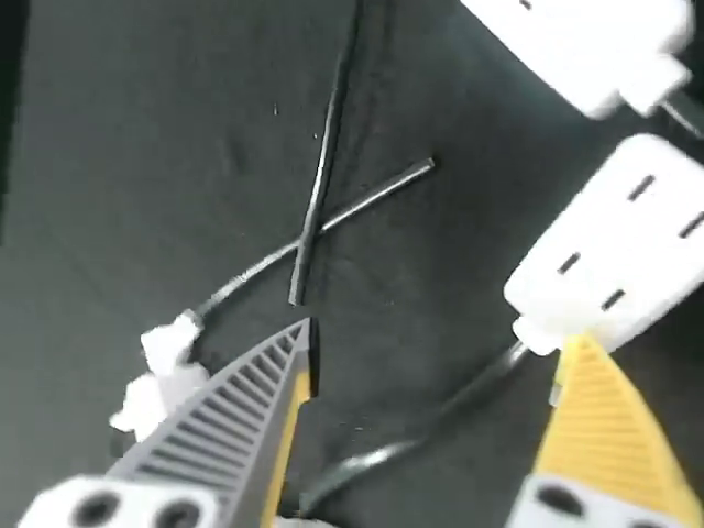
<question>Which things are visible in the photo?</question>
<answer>White outlet blocks, dark cords, a white plug-like object, gripper fingers and a dark surface</answer>
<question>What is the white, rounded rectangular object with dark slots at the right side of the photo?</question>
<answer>An electrical outlet block</answer>
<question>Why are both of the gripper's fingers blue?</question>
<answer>The gripper's fingers are not blue; one is mainly grey and the other is yellow.</answer>
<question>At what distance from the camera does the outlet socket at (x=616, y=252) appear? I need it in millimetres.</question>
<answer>116 mm</answer>
